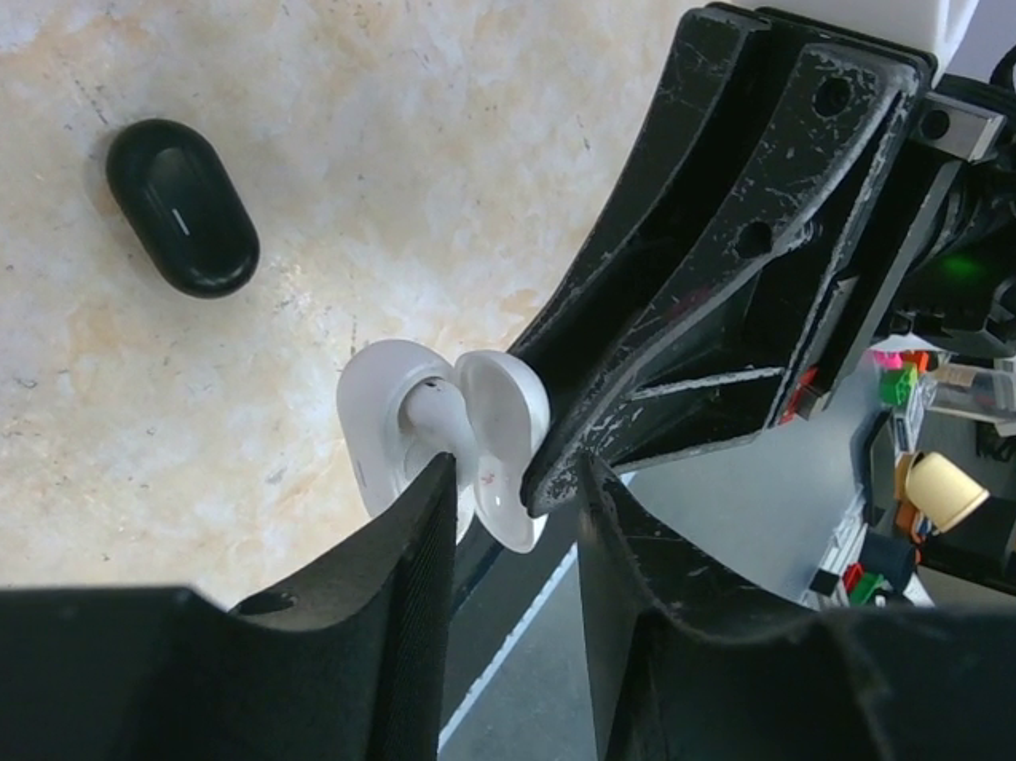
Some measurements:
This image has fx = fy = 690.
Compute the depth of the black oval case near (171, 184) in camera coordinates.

243 millimeters

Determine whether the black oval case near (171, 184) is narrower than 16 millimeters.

No

